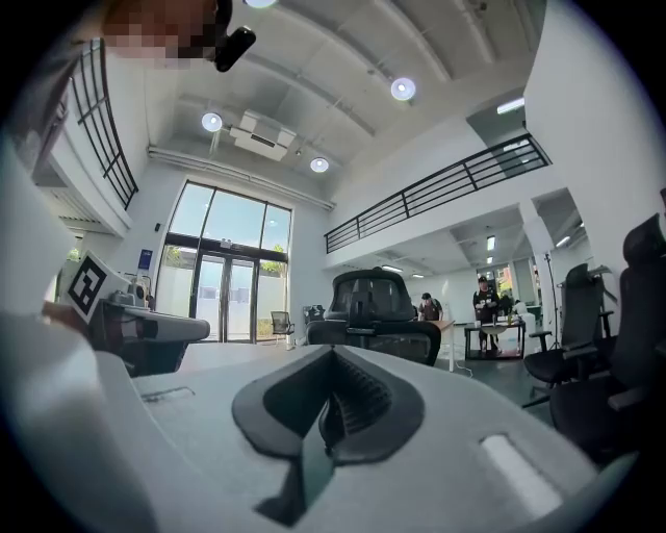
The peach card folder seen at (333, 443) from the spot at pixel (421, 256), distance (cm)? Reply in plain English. The camera can't see the peach card folder from here.
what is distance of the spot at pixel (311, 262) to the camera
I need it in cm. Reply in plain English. I'd say 534 centimetres.
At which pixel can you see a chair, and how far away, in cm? (375, 312), 52 centimetres
